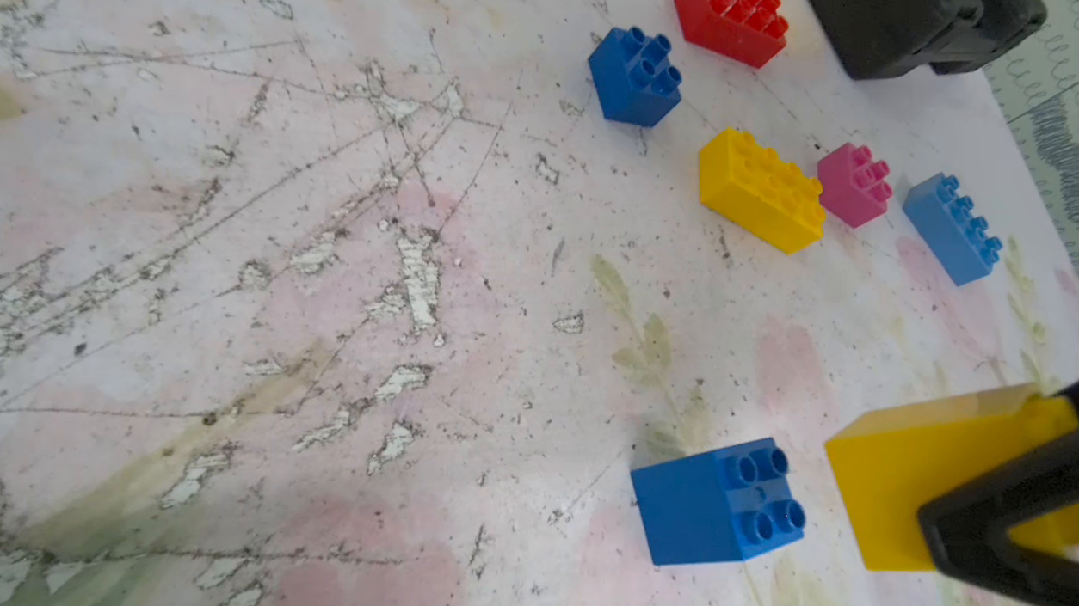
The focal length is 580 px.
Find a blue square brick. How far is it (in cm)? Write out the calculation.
Position in the image: (722, 509)
Opposite edges: (643, 525), (790, 491)
Span in the image = √((790 - 643)² + (525 - 491)²) = 151 px
Real span ≈ 4.8 cm
Depth = focal length · real span / span in the image = 580 · 4.8 / 151 = 18.4 cm
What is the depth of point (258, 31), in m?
0.19
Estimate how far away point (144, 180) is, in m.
0.16
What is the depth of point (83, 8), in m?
0.17
